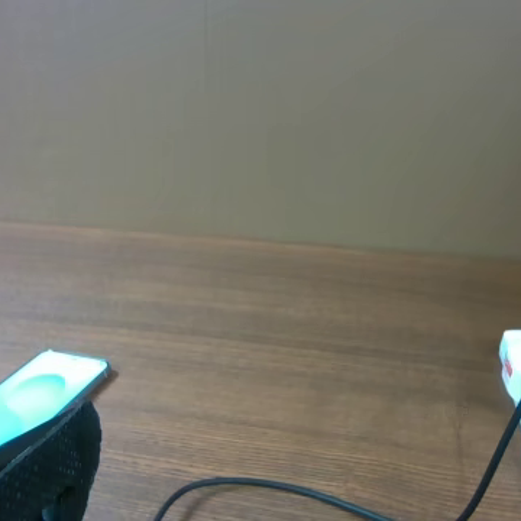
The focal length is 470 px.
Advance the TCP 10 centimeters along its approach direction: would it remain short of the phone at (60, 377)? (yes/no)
Yes.
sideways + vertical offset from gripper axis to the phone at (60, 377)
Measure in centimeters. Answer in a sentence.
In the gripper's own frame, pointing the fingers straight at the phone at (60, 377) calls for a shift of 21.3 centimeters left and 16.7 centimeters down.
